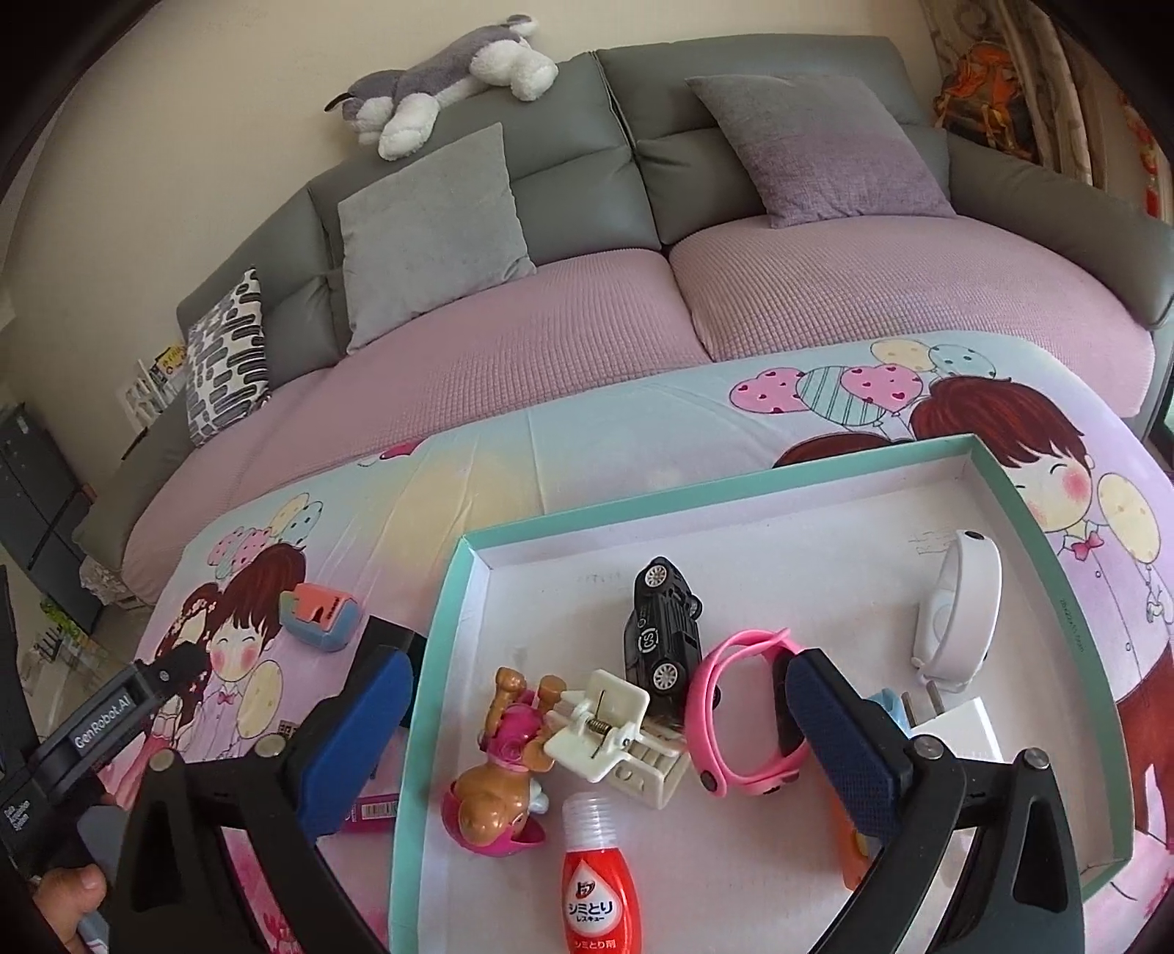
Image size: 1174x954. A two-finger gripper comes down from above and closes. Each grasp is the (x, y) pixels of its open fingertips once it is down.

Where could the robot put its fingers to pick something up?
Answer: [[295, 653], [329, 583]]

